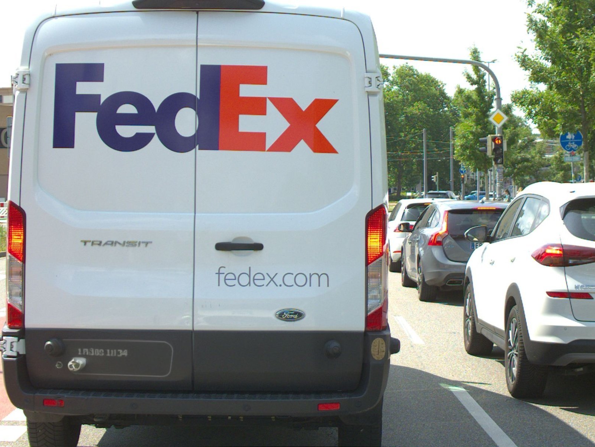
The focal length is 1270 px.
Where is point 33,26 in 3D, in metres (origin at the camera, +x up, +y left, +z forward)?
(0.98, 1.32, 6.38)

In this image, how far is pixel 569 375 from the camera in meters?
9.45

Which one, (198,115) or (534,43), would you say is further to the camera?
(534,43)

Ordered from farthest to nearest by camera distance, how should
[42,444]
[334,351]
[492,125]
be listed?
[492,125] → [42,444] → [334,351]

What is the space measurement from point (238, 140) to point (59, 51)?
1.00 metres

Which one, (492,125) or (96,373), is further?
(492,125)

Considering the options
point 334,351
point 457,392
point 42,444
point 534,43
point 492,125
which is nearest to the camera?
point 334,351

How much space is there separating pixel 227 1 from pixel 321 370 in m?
1.86

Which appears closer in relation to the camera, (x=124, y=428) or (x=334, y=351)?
(x=334, y=351)

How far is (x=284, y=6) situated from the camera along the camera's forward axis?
635cm

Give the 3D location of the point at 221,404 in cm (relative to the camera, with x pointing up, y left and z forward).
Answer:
(-87, 37, 621)

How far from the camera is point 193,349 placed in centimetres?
617

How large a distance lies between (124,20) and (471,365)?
247 inches

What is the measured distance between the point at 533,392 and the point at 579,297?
36.5 inches

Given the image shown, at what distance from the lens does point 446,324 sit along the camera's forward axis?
15.2 metres

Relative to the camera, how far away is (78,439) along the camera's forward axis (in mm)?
7328

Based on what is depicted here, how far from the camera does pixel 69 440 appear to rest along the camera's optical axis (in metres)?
6.95

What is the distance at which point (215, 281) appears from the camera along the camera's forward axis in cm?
622

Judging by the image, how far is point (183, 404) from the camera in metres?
6.16

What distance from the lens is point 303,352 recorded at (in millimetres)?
6181

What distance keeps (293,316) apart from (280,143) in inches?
33.2

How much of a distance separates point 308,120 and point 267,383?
4.23ft

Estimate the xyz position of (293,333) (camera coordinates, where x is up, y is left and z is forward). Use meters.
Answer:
(-0.53, 0.02, 6.22)
